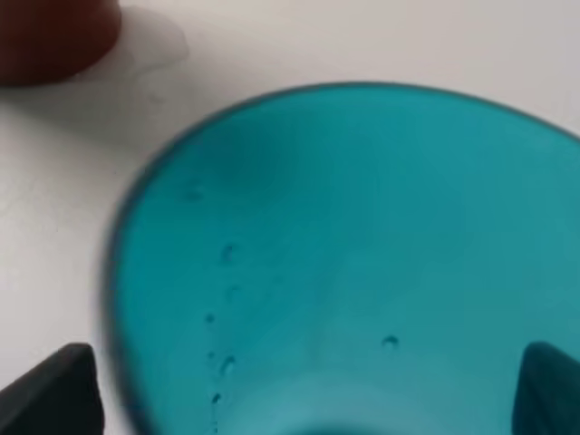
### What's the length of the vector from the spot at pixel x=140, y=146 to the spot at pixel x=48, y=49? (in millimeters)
48

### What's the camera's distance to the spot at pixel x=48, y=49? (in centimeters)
19.3

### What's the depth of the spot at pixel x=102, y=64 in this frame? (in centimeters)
20.8

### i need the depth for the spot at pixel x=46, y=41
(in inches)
7.5

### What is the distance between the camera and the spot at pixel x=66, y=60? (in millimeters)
199

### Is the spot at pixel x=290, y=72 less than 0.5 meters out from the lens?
Yes.

